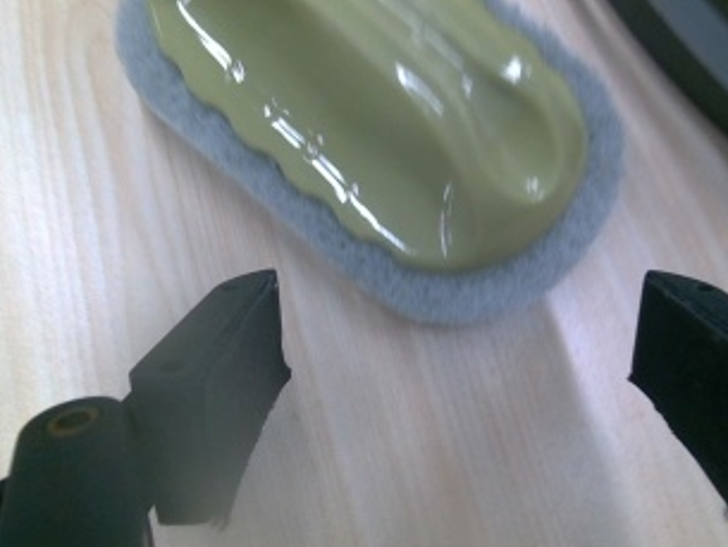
Query: How far does the camera sit from pixel [321, 173]? Spell it out.
Result: twelve centimetres
Query: Is pixel [519, 428] or is pixel [674, 340] the farther one from the camera?
Result: pixel [519, 428]
Query: Depth of the scrubber at [373, 115] from the viewer? Spell it out.
Result: eleven centimetres
Query: I want to know how far pixel [311, 285] is from the camera. Spell it out.
Result: fifteen centimetres
Query: Is it pixel [375, 185] or pixel [636, 106] that's closer to the camera?
Result: pixel [375, 185]
Query: distance from camera to pixel [263, 123]? Spell it out.
Result: thirteen centimetres
Query: How far is it from pixel [519, 428] over to the scrubber at [373, 115]? Spell it out.
Result: nine centimetres
